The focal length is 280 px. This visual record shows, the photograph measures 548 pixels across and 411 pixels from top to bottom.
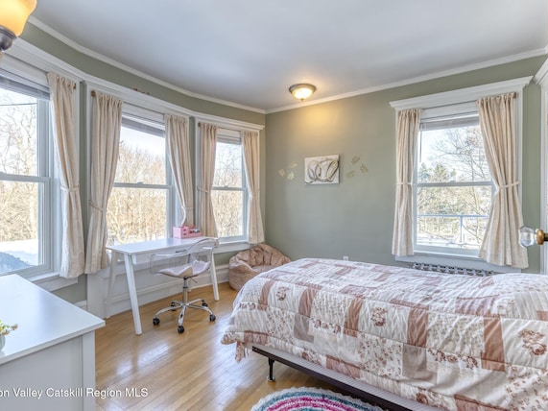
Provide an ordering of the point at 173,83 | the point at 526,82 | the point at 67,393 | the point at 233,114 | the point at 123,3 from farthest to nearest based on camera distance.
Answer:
the point at 233,114
the point at 173,83
the point at 526,82
the point at 123,3
the point at 67,393

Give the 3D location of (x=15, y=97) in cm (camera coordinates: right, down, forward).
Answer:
(-211, -88, 231)

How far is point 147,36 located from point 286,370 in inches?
118

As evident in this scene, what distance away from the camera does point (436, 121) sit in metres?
3.29

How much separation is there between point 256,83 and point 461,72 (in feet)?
7.62

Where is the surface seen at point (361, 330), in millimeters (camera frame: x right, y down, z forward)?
(472, 675, 1514)

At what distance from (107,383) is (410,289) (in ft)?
6.89

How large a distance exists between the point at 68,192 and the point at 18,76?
3.21ft

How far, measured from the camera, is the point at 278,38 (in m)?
2.54

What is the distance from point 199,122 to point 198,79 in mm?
629

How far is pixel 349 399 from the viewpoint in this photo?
5.57 feet

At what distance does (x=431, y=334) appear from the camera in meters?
1.35

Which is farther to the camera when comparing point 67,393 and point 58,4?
point 58,4

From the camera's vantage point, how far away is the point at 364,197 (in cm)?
375

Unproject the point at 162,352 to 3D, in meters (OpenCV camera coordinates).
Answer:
(-0.91, 1.21, 2.31)

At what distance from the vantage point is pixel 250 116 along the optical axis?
4463 mm

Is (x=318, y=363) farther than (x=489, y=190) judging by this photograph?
No

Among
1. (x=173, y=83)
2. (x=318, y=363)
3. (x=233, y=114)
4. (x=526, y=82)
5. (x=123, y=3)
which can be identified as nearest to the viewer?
(x=318, y=363)

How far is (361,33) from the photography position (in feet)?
8.07

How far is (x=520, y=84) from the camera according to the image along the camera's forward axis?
9.11 ft

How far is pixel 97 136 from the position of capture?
2810 mm

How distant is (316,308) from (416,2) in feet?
7.55

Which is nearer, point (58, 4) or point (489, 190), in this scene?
point (58, 4)
